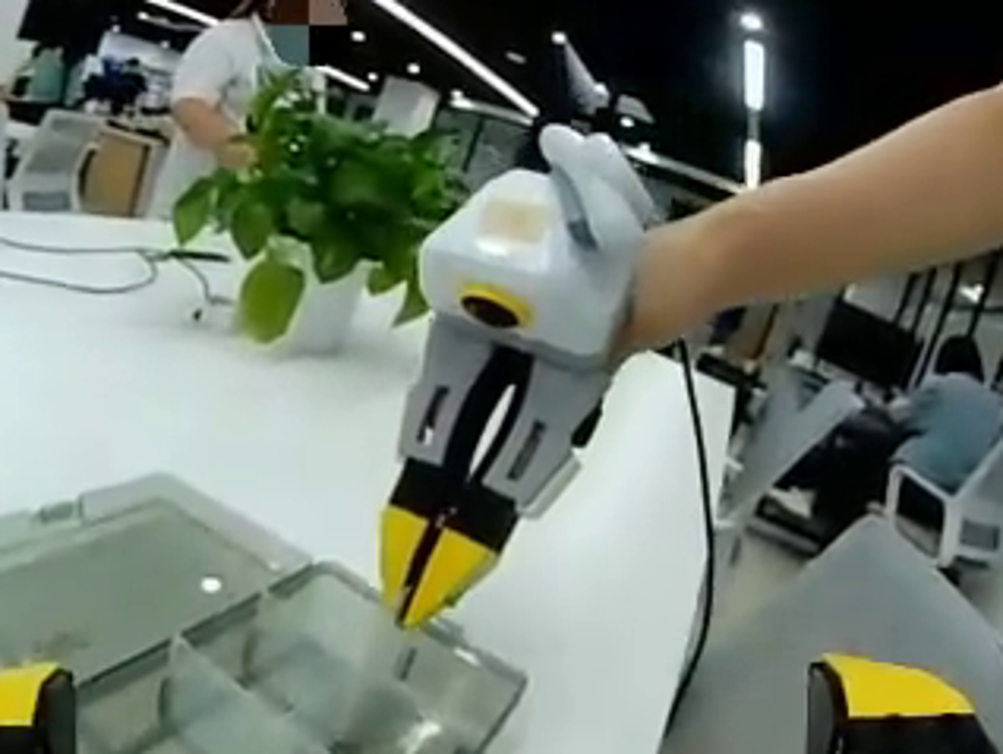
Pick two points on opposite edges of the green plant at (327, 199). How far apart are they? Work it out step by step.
Real size: about 27.5 cm
Opposite edges: (256, 340), (368, 121)
Size in pixels = sqrt((368 - 256)^2 + (340 - 121)^2) = 246 px
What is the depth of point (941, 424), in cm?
193.1
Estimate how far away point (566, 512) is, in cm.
58.1
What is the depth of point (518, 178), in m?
0.23
